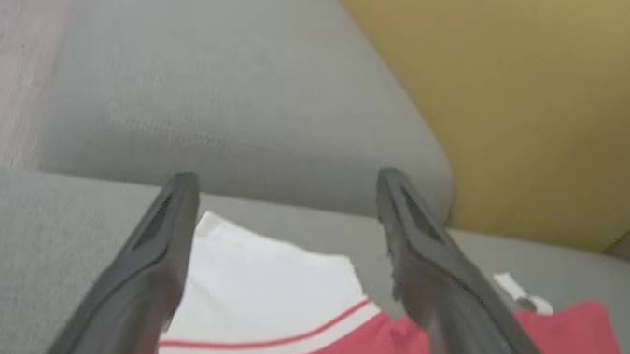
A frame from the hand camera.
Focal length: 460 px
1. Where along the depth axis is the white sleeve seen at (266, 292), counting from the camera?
12.8 inches.
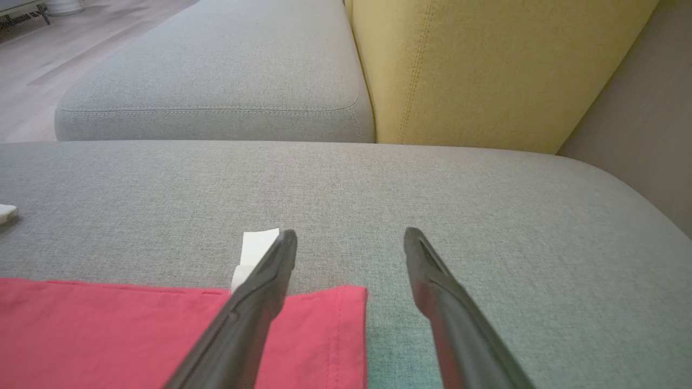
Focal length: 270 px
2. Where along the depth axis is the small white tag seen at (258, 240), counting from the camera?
7.4 inches.
